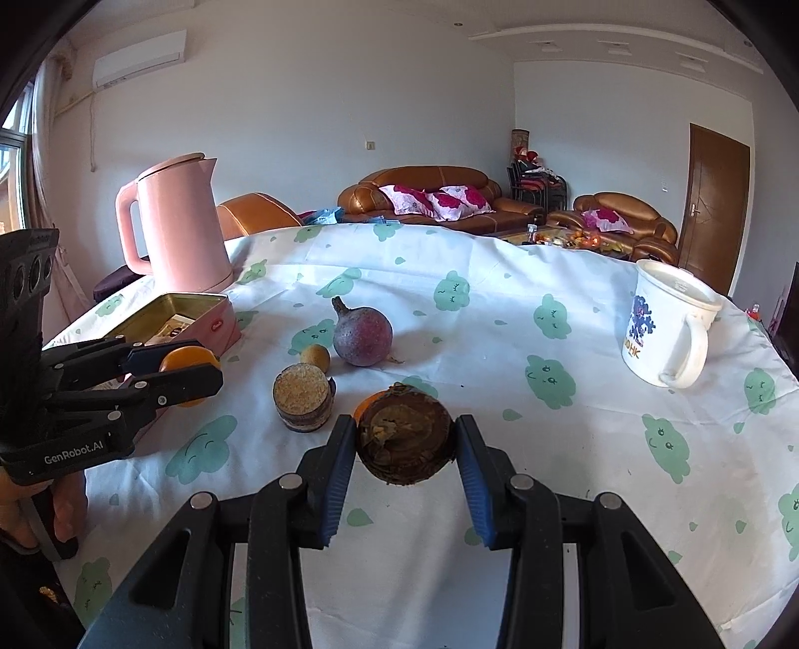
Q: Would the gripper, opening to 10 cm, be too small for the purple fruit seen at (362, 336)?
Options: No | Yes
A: No
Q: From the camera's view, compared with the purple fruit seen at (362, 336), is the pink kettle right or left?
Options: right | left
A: left
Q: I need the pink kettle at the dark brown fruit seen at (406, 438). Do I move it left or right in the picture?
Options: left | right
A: right
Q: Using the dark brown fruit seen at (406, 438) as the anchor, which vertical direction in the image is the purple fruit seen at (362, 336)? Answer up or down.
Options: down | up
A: up
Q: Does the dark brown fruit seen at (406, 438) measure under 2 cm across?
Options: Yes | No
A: No
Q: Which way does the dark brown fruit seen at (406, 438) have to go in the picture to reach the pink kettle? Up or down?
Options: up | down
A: up
